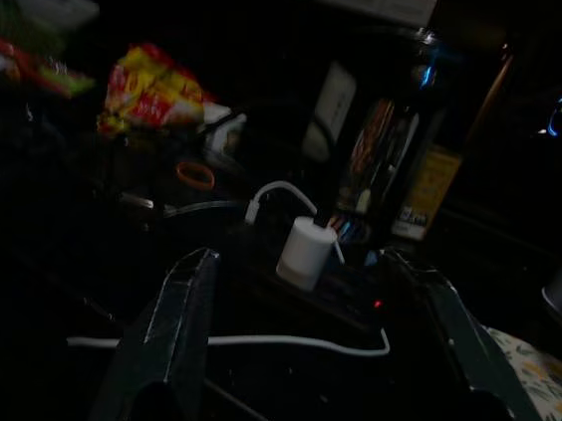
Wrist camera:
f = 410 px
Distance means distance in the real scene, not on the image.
distance from the point at <116, 103> to the point at <246, 267>: 0.442m.
greater camera distance (the point at <116, 103>, the point at <435, 78>): The point at <116, 103>.
depth to the point at <246, 215>: 0.400m.
camera depth of the point at <372, 138>: 0.482m.
farthest of the point at <442, 55> and the point at <302, 154>: The point at <302, 154>.
